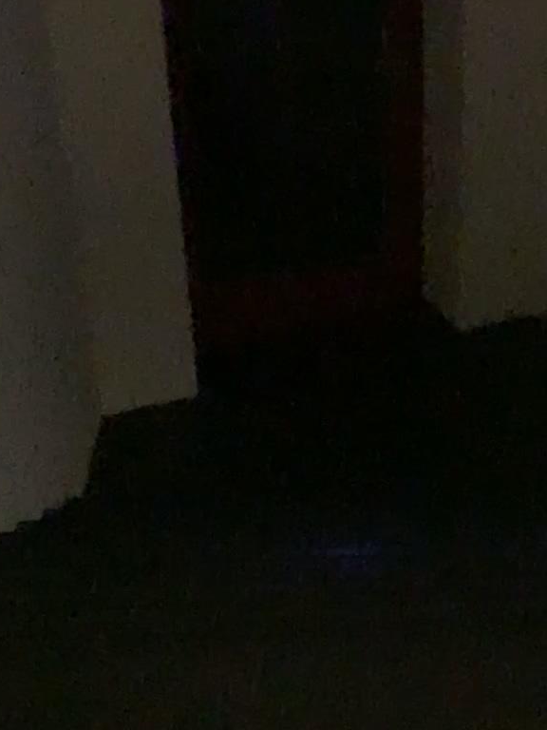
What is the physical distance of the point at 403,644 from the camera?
2.07 metres

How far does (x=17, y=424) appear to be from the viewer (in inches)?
155

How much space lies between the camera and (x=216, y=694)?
1.94 meters

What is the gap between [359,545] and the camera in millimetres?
2949

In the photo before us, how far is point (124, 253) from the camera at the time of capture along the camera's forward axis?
5.03 m
